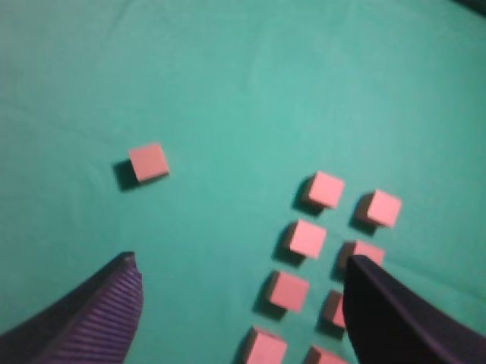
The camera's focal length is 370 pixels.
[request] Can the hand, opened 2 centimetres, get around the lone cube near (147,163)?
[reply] No.
